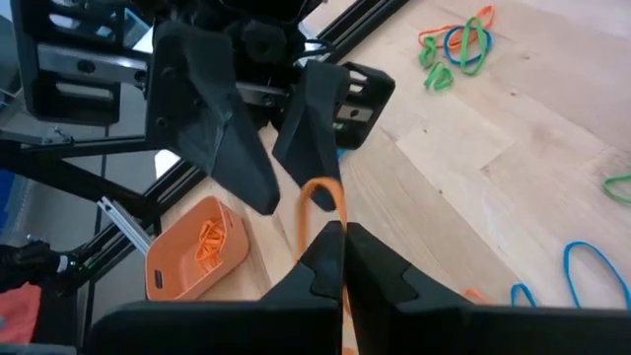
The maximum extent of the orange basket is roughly 165 mm.
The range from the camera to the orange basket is 492 mm.
